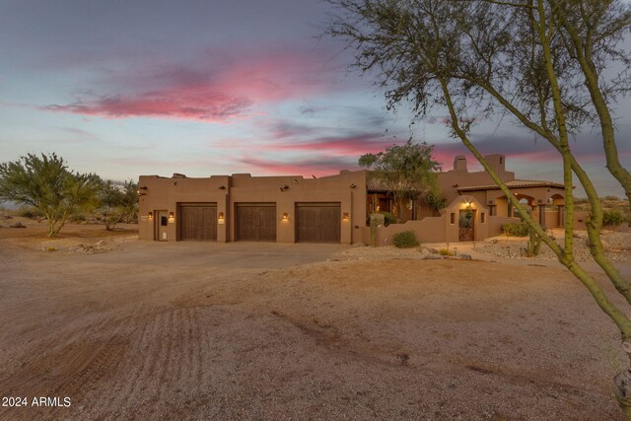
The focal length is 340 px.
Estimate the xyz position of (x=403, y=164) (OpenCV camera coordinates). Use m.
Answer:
(6.42, -3.37, 24.98)

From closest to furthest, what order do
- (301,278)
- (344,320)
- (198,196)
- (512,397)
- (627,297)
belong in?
1. (627,297)
2. (512,397)
3. (344,320)
4. (301,278)
5. (198,196)

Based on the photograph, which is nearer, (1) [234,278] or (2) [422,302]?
(2) [422,302]

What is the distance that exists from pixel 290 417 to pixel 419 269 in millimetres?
8570

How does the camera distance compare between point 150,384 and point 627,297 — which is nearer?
point 627,297

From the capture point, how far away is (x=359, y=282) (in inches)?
381

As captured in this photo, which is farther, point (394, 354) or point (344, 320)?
point (344, 320)

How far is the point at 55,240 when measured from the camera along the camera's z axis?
23.3 metres

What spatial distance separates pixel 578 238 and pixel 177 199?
26348 millimetres

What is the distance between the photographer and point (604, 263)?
305 centimetres

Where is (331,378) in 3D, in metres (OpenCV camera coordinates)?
(0.21, 2.14, 4.38)

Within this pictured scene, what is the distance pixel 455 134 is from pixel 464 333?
3518mm

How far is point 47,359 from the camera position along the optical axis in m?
4.95

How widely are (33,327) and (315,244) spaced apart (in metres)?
17.5

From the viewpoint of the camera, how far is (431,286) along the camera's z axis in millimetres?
9234

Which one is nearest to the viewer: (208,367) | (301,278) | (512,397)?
(512,397)

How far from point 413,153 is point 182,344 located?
74.0 feet

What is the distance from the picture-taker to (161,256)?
16.2m

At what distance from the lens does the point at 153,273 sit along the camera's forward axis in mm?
11555

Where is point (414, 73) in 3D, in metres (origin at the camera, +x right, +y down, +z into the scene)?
(1.36, -1.88, 4.70)

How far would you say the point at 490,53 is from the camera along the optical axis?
4809 millimetres

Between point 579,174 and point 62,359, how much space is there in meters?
6.90

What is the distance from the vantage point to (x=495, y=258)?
14664 mm
